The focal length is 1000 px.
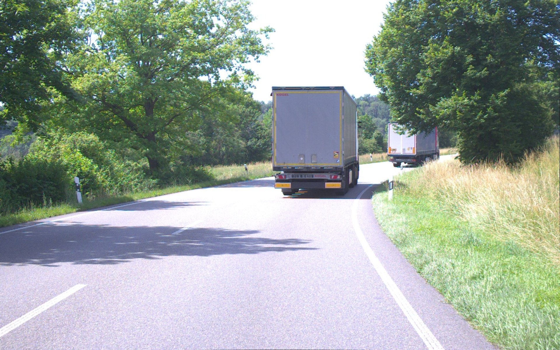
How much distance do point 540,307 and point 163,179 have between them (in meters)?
37.0

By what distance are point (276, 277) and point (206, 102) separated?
39.9 metres

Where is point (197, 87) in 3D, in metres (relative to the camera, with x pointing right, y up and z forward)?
(-3.97, 4.12, 49.38)

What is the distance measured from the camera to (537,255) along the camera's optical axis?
49.6 ft

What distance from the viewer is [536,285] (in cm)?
1041

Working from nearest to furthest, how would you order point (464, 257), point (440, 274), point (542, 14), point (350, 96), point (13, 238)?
point (440, 274) → point (464, 257) → point (13, 238) → point (350, 96) → point (542, 14)

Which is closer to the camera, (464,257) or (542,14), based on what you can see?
(464,257)

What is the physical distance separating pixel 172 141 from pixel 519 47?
18550 mm

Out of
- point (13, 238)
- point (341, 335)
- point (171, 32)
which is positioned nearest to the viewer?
point (341, 335)

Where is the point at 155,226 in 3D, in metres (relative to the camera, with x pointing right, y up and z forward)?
(-2.68, -1.19, 21.76)

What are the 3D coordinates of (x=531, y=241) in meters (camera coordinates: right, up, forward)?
(4.39, -1.21, 17.33)

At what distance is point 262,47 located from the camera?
5273 centimetres

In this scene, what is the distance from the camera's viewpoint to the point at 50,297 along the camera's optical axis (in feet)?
35.9

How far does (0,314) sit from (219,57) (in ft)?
128

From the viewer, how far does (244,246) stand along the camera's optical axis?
17.2 metres

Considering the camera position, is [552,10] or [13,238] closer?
[13,238]

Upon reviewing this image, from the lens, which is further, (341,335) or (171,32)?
(171,32)

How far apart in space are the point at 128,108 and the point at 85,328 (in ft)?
142

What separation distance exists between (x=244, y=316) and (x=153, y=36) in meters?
44.1

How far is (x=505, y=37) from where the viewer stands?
4282cm

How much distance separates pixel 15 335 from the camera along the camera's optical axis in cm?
863

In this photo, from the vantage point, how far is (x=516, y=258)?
14220 mm

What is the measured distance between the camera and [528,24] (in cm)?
4556
